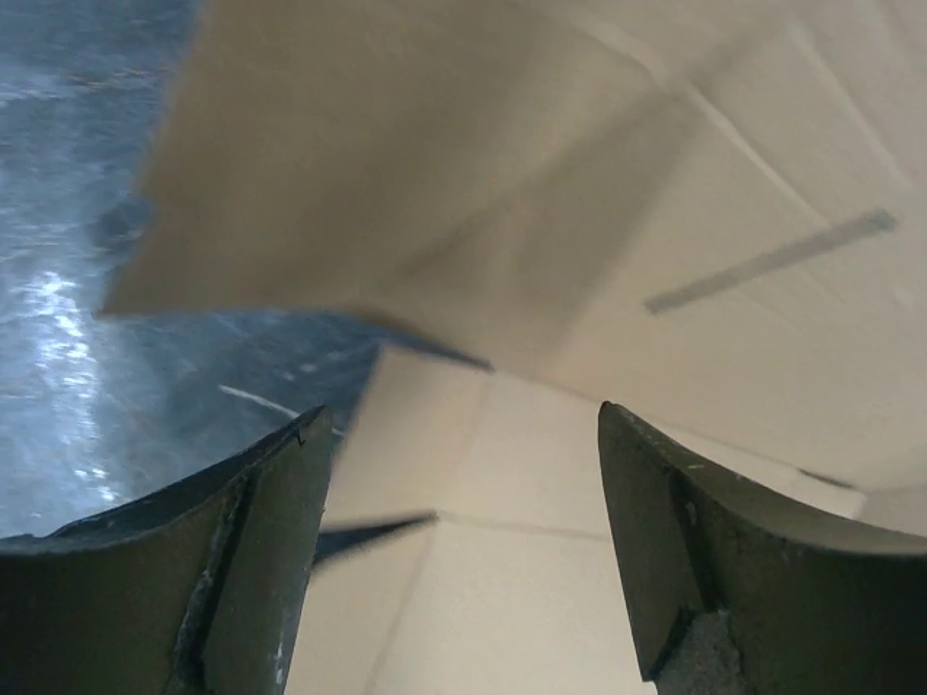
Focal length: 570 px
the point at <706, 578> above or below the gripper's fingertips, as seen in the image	Below.
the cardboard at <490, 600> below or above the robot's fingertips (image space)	Below.
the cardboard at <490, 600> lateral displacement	Right: 1 cm.
